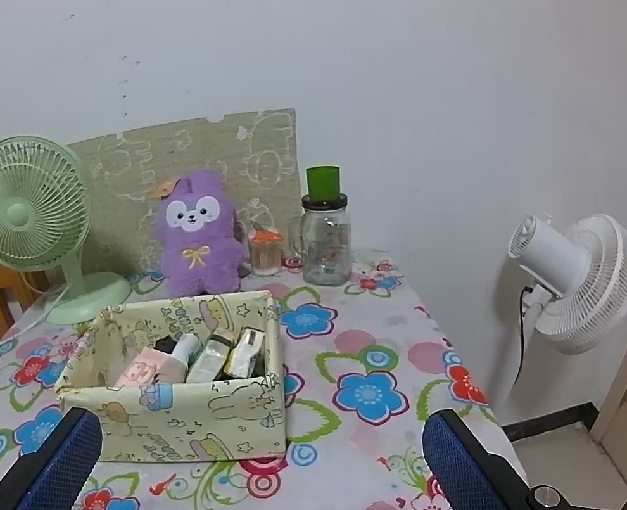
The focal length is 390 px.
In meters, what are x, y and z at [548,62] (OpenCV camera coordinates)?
(0.526, -0.432, 0.667)

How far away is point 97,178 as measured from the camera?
0.65 m

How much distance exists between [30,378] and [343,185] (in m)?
0.61

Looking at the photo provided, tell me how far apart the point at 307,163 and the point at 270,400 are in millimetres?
499

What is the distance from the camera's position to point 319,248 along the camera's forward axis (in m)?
0.61

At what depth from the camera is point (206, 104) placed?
636 mm

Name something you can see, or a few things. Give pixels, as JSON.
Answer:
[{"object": "yellow-green fabric box", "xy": [179, 380]}]

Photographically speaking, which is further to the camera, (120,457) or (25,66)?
(25,66)

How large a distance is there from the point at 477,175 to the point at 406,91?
223 millimetres

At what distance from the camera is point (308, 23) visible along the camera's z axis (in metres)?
0.60

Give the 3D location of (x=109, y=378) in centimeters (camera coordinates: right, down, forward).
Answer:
(-21.4, 12.8, 35.7)

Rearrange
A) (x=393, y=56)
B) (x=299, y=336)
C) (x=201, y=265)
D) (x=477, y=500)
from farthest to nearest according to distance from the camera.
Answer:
(x=393, y=56)
(x=201, y=265)
(x=299, y=336)
(x=477, y=500)

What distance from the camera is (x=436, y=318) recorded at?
84.8 centimetres

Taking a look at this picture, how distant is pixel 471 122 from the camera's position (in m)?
0.70

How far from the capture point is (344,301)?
58.2 centimetres

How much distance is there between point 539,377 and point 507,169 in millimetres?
643

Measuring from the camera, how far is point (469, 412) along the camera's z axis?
14.00 inches

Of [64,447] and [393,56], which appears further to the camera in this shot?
[393,56]
